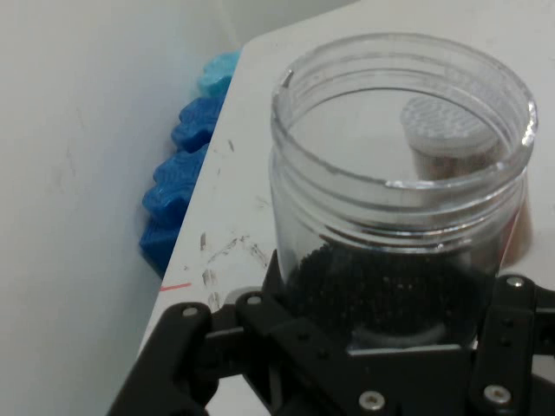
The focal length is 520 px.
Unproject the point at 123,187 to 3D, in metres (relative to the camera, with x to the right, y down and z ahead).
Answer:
(-0.200, -0.026, 0.681)

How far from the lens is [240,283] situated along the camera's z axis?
43.7 centimetres

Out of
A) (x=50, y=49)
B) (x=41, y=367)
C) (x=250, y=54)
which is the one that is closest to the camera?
(x=41, y=367)

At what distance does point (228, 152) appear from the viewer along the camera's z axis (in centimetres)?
59.4

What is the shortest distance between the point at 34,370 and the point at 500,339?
0.49 metres

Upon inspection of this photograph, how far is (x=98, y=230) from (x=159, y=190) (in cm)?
9.7

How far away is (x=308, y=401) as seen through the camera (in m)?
0.10

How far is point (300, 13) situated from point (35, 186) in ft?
2.19

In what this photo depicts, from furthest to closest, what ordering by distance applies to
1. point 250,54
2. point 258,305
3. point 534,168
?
point 250,54, point 534,168, point 258,305

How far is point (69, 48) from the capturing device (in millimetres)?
641

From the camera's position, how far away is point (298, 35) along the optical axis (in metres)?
0.75

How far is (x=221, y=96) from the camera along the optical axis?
82.5 centimetres

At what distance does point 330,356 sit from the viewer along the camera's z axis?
109mm

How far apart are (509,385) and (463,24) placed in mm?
580

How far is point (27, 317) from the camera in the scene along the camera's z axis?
1.671 ft

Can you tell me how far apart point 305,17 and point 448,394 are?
39.59 inches

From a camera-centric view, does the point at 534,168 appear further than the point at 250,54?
No

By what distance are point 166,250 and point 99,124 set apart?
0.595 feet

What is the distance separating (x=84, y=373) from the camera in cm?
55.6

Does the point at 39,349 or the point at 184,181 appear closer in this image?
the point at 39,349

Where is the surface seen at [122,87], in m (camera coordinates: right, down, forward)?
(-0.213, -0.164, 0.724)

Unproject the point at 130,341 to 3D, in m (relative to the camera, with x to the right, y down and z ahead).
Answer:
(-0.177, 0.162, 0.633)

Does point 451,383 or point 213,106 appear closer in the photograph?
point 451,383
